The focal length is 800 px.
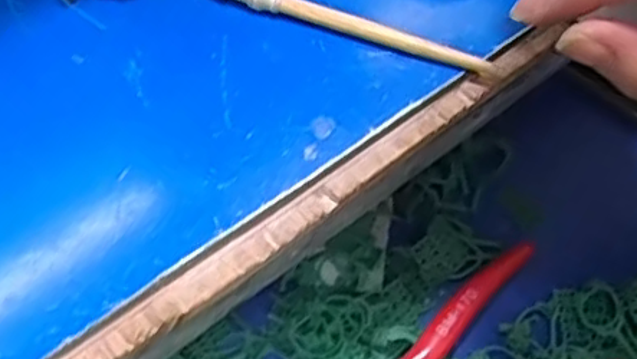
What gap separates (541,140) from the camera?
0.41m

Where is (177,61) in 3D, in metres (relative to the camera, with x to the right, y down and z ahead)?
(-0.048, -0.041, 0.275)

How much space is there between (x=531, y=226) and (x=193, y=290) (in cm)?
21.6

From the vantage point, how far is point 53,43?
278 mm

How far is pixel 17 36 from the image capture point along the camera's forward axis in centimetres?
27.9

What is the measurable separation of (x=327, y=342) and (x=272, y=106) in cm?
13.4

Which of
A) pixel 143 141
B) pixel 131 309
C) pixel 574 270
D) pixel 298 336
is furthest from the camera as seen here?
pixel 574 270

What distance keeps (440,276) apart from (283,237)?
0.503 ft

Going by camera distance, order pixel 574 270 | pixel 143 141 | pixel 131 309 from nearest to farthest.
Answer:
pixel 131 309 → pixel 143 141 → pixel 574 270

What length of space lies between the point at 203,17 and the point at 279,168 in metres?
0.07

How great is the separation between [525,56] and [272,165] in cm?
9.5

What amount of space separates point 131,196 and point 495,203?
0.21m

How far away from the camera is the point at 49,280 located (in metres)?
0.24

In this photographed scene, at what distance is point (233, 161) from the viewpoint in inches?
10.13

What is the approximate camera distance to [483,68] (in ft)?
0.88

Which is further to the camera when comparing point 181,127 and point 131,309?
point 181,127

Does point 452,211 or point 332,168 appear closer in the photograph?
point 332,168

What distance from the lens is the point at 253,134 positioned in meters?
0.26

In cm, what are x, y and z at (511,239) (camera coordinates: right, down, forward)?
(9.6, 3.0, 40.1)

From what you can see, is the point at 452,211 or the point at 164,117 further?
the point at 452,211

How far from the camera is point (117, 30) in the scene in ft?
0.92

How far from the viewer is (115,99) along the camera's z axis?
0.27m

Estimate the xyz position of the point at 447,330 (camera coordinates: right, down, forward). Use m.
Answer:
(0.060, 0.070, 0.372)
